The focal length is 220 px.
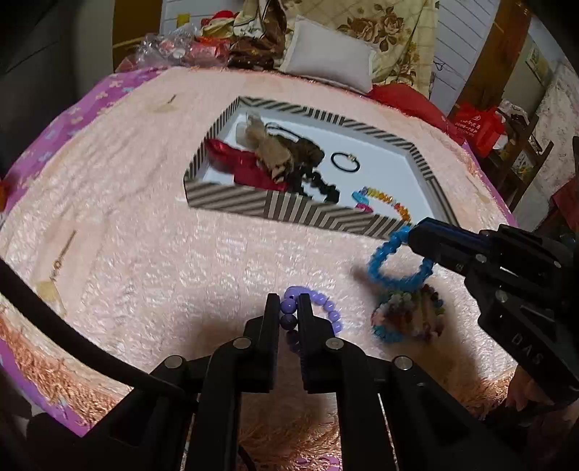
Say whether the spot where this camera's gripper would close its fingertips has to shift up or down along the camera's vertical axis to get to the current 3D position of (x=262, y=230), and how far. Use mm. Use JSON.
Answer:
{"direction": "up", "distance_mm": 46}

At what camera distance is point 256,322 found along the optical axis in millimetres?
97

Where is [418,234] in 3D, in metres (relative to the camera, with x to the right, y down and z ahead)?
(0.077, -0.005, 0.117)

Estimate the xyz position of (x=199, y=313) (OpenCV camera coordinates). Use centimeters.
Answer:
(-6.9, 5.4, 15.3)

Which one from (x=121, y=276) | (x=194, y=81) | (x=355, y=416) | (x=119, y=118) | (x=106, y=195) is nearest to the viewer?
(x=355, y=416)

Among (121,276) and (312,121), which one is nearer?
(121,276)

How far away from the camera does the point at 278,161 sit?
0.216m

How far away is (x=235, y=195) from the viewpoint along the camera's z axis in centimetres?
18.8

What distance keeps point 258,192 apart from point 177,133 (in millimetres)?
208

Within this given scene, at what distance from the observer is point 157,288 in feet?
0.504

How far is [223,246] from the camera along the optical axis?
0.189 metres

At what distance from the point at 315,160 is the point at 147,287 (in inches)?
9.31

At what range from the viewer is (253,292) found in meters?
0.173

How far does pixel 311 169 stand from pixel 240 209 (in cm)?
9.8

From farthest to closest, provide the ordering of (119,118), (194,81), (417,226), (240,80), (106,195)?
(240,80)
(194,81)
(119,118)
(106,195)
(417,226)

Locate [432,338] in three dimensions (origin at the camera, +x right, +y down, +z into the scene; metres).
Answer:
(0.145, 0.097, 0.178)

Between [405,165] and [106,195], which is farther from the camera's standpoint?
[405,165]

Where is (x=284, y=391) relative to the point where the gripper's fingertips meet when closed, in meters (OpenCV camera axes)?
(-0.004, 0.071, 0.003)

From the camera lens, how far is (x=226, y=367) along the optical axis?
0.065 metres

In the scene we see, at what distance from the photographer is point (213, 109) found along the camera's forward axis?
337mm

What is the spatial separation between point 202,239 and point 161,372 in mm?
143

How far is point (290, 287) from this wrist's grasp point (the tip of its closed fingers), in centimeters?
4.9

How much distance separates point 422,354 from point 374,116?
1.793 feet

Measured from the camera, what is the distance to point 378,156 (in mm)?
340

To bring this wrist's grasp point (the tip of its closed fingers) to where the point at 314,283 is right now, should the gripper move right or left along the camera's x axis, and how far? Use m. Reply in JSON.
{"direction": "right", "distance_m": 0.022}

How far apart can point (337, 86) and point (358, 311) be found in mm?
917
